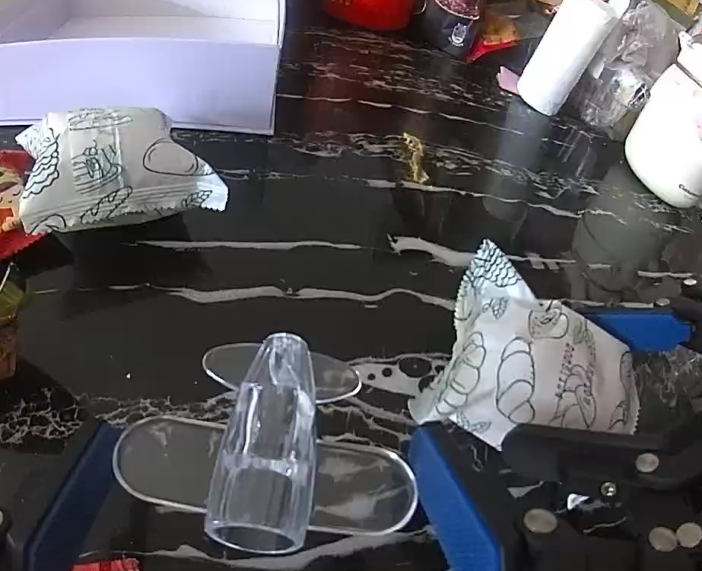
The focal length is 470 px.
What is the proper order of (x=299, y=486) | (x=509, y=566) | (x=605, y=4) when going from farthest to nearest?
(x=605, y=4) → (x=299, y=486) → (x=509, y=566)

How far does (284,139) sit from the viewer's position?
0.901 ft

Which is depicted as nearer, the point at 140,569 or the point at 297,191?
the point at 140,569

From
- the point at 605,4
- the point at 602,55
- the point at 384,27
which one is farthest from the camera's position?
the point at 384,27

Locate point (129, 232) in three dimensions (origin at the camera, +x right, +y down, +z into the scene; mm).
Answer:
(-101, -25, 198)

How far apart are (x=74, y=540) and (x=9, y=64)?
271 mm

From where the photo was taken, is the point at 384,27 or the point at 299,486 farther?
the point at 384,27

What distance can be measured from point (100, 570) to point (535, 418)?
0.14 m

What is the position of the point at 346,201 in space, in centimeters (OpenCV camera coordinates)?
(-0.2, -4.5, 24.8)

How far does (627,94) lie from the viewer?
1.264 ft

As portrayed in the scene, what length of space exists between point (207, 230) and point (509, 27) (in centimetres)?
44.5

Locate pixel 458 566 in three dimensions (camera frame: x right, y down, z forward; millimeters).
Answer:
(25, 57, 83)

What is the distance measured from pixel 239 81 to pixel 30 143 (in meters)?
0.12

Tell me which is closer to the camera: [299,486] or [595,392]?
[299,486]

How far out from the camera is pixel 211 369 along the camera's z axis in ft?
0.54

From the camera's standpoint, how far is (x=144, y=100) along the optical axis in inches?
9.56

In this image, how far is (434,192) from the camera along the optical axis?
274 millimetres

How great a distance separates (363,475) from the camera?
0.15 meters

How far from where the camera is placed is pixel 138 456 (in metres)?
0.14

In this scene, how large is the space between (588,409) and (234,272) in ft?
0.50

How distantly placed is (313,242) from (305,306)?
4.0 cm

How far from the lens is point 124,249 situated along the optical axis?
0.628ft

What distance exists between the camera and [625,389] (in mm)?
157
